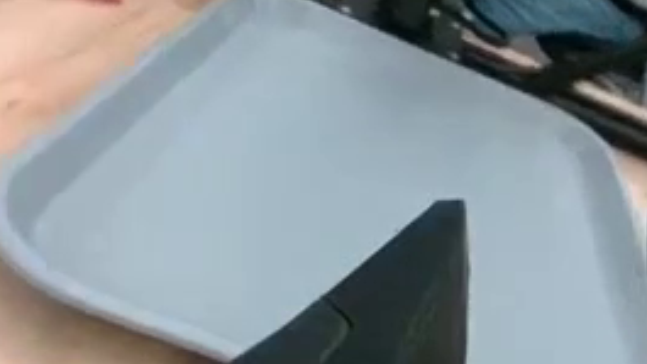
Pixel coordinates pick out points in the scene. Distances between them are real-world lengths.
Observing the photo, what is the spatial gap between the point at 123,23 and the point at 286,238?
0.796ft

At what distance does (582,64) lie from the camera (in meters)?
0.742

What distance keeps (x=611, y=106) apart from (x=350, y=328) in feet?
2.680

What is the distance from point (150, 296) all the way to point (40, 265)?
5.1cm

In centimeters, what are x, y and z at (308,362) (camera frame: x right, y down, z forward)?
(-0.1, 1.4, 6.6)

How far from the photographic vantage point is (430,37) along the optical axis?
739 millimetres

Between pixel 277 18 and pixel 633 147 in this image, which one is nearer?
pixel 277 18

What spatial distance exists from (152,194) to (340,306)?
354 mm

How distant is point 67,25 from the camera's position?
1.808 feet

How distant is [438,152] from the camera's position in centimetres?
57.8

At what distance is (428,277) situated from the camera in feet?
0.265

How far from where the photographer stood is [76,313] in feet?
1.115

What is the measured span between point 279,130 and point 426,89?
0.201 meters

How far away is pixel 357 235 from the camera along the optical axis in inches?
17.64

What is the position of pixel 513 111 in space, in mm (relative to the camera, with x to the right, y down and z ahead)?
(171, -63, 694)

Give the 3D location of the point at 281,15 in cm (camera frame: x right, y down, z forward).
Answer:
(-3.3, -14.1, 68.0)

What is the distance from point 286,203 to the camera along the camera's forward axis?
0.452m

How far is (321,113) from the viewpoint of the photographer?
559 millimetres

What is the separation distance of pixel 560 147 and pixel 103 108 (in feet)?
1.305
